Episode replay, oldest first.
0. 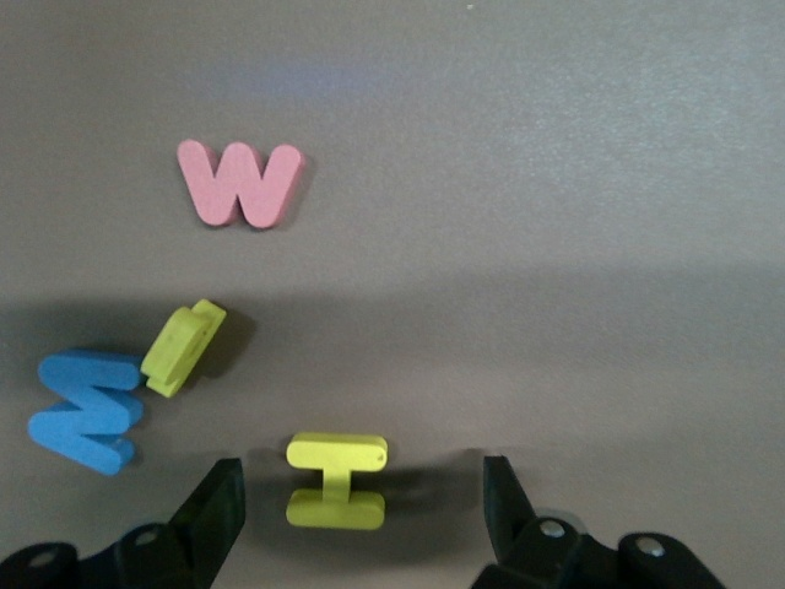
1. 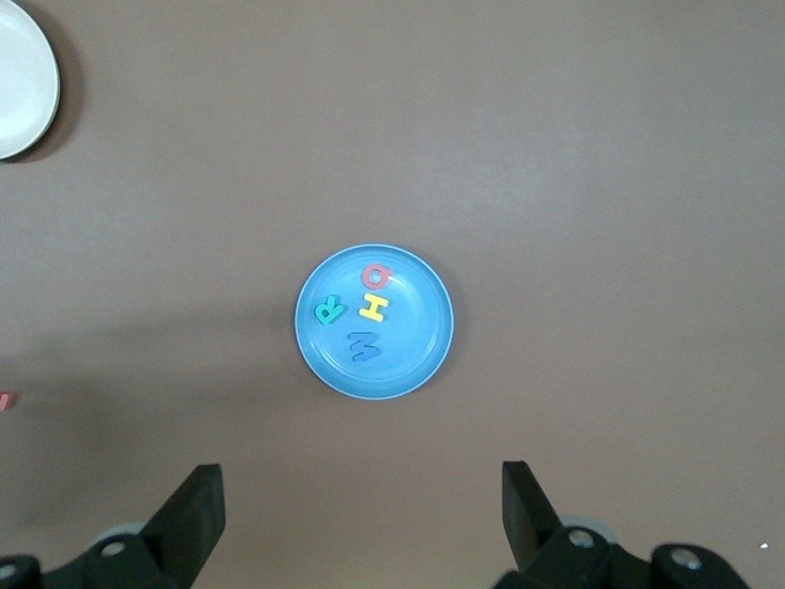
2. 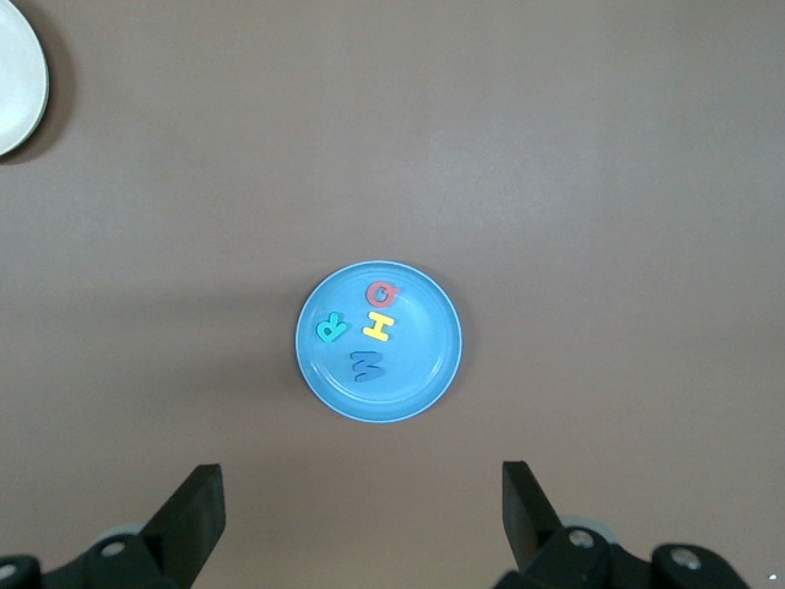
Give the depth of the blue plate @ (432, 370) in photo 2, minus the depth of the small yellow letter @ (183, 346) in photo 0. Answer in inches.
18 inches
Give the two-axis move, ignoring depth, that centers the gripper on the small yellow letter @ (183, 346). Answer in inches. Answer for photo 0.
left 2 inches, up 2 inches
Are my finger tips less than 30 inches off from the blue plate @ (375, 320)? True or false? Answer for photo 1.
true
